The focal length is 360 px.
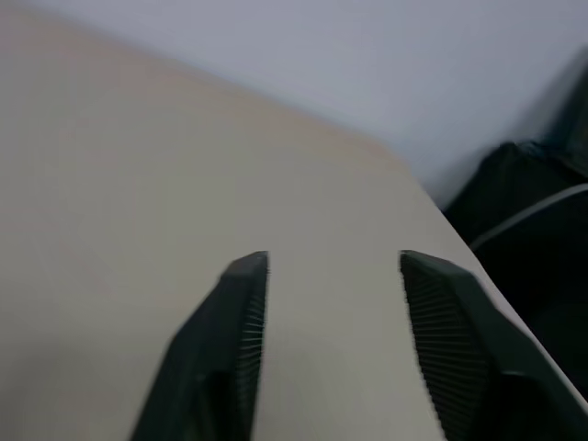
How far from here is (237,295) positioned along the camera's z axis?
0.240 ft

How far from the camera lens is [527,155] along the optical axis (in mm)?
847

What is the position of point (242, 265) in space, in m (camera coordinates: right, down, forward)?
(-0.012, 0.010, 0.087)

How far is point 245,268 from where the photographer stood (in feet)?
0.275

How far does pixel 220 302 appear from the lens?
0.072m

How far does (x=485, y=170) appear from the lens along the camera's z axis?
91.2 cm

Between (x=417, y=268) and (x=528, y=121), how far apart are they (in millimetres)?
1038

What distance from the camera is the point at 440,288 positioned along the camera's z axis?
7.6 centimetres

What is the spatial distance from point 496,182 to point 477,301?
3.074 ft

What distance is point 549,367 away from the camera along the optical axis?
0.061 metres

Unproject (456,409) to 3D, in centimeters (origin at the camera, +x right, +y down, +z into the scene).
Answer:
(3.2, 3.6, 7.0)

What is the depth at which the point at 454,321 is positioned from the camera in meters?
0.070

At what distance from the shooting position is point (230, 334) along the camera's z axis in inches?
2.50

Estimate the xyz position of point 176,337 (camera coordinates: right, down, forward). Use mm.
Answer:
(-21, 21, 65)
